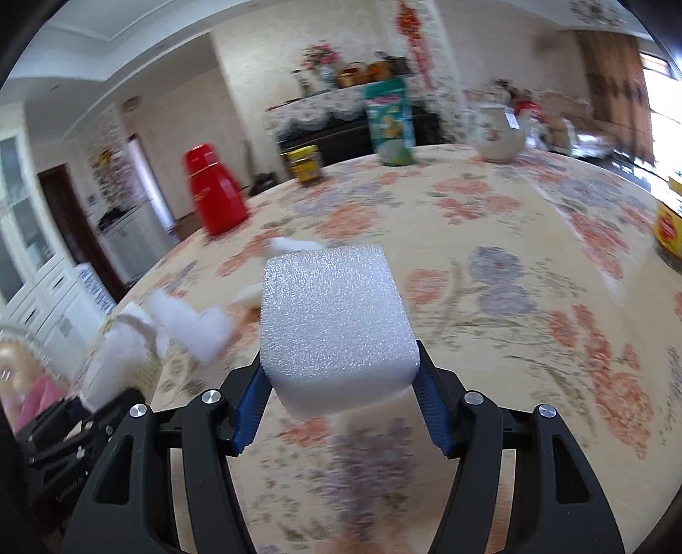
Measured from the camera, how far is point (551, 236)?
247 millimetres

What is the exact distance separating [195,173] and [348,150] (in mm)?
1845

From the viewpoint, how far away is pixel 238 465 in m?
0.15

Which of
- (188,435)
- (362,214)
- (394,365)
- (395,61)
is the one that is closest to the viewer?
(188,435)

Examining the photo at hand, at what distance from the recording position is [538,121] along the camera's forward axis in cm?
213.4

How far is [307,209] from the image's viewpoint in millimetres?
546

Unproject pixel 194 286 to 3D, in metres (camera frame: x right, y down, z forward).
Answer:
(-0.260, 0.008, 0.409)

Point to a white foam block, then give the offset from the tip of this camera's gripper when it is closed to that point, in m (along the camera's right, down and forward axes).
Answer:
[337,315], offset (-0.003, -0.023, -0.028)

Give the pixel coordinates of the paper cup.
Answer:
(124, 354)

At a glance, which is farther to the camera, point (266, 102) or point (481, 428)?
point (266, 102)

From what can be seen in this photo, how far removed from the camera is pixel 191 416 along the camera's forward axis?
0.06m

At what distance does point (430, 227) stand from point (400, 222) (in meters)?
0.05

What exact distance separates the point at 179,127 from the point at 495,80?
4.50 meters

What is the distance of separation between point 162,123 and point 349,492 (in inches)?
180.66

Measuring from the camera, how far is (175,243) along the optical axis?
300.6cm

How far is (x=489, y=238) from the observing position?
284mm

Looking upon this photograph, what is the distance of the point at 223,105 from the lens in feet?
9.53

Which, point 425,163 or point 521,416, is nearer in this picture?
point 521,416

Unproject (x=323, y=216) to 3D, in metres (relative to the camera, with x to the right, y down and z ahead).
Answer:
(-0.036, -0.122, 0.479)
